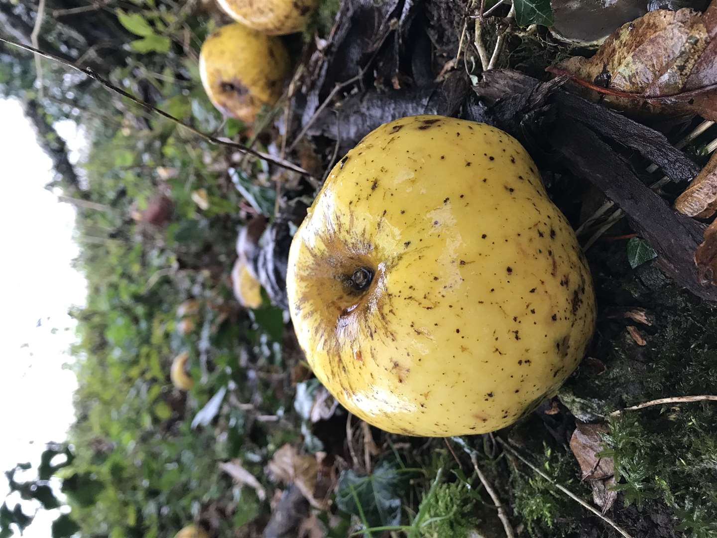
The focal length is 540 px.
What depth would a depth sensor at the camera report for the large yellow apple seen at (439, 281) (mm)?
127
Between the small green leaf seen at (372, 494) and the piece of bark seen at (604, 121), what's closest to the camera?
piece of bark
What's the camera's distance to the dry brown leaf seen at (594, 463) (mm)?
149
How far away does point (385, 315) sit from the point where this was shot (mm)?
136
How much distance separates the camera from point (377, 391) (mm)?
140
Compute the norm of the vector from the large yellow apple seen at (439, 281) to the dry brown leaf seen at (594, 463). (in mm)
71
